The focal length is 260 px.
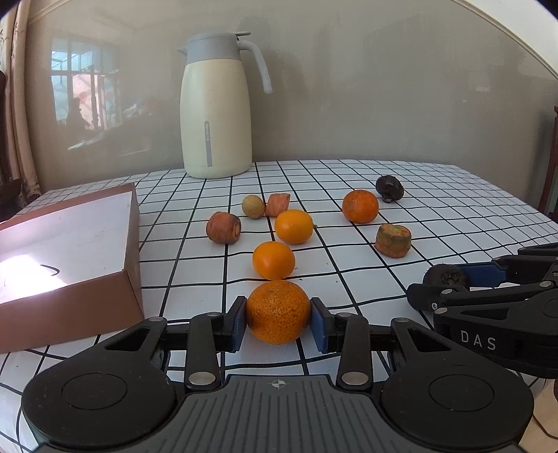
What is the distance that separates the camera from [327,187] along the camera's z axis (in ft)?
1.299

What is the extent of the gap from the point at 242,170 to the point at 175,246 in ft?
0.832

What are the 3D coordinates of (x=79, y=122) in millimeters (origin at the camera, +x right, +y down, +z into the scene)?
(-488, -289, 450)

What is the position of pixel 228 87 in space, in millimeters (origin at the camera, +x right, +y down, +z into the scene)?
(-84, -256, 378)

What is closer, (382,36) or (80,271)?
(80,271)

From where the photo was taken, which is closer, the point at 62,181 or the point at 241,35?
the point at 241,35

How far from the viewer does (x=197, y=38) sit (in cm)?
32.8

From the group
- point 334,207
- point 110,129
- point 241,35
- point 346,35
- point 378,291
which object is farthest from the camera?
point 110,129

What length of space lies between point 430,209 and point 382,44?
0.443 m

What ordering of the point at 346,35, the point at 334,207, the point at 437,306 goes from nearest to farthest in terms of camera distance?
the point at 437,306 < the point at 334,207 < the point at 346,35

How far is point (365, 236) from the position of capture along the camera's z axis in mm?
265

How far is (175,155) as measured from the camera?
21.17 inches

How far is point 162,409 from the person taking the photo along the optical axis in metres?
0.046

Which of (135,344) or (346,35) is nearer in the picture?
(135,344)

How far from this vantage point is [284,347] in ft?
0.490

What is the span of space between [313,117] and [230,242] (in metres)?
0.419

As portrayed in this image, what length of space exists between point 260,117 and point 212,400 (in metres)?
0.564

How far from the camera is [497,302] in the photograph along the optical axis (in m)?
0.089

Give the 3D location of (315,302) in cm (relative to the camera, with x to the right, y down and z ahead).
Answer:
(1.9, 3.3, 13.7)

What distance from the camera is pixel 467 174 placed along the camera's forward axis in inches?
21.21

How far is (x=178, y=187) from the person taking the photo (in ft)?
1.361

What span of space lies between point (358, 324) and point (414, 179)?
18.22 inches

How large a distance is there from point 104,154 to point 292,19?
537mm
